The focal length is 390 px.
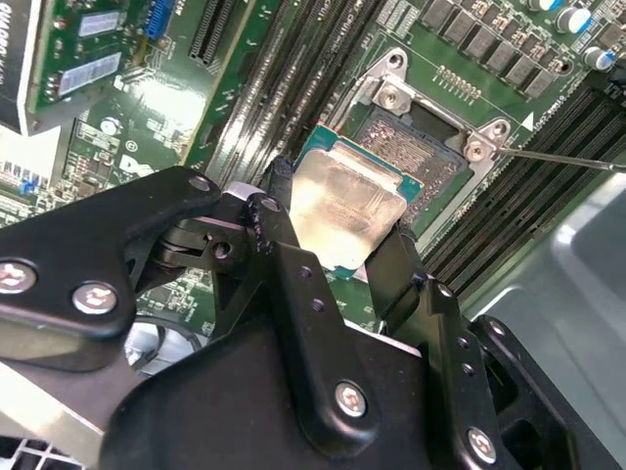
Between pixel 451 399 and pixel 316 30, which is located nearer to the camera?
pixel 451 399

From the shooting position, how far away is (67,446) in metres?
0.055

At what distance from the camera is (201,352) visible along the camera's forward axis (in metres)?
0.066

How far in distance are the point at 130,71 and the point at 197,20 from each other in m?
0.035

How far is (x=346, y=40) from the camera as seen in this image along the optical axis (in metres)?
0.149

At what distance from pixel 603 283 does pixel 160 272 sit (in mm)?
180

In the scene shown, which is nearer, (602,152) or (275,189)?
(275,189)

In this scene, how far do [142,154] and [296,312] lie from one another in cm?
13.7

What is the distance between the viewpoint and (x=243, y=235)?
10.6 cm

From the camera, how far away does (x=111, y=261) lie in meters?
0.067

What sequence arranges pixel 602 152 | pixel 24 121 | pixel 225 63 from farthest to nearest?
pixel 602 152 → pixel 225 63 → pixel 24 121

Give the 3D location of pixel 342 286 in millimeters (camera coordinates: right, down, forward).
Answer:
(18, 30, 219)

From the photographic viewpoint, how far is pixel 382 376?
8.0cm

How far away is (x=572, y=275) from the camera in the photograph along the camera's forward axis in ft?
0.595

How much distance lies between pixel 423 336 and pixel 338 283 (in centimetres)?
11.7

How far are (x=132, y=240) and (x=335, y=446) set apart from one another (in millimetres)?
53

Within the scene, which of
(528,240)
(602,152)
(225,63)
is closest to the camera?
(225,63)

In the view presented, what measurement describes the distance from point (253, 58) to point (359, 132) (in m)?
0.052

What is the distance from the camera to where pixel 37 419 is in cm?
5.5

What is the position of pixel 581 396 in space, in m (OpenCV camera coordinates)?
(0.110, 0.066, 0.155)

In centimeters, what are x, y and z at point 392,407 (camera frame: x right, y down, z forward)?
(1.6, 3.3, 7.4)

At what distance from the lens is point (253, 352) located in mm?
69

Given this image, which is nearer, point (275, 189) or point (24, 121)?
point (24, 121)
